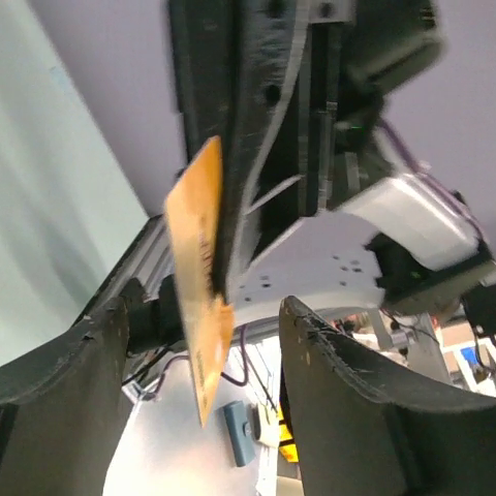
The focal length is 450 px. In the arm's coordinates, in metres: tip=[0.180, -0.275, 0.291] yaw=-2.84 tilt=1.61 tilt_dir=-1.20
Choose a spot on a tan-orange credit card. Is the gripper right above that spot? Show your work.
Tan-orange credit card: at (193, 196)
Where the gripper would land: (203, 305)
Error right in the picture ≈ -0.032 m
Error up in the picture ≈ 0.016 m
Picture right, in the arm's axes = (cos(yaw), sin(yaw)) = (cos(-2.84), sin(-2.84)) = (-0.955, -0.297)
Picture up, in the arm's axes = (-sin(yaw), cos(yaw)) = (0.297, -0.955)
Move = error right * picture right + error up * picture up = -0.032 * (-0.955, -0.297) + 0.016 * (0.297, -0.955) = (0.035, -0.006) m
Target = tip + move = (0.180, -0.275) + (0.035, -0.006) = (0.215, -0.281) m
Distance to move = sqrt(0.035^2 + (-0.006)^2) = 0.036 m
Lined up (within 0.02 m)? 0.036 >= 0.02, so no
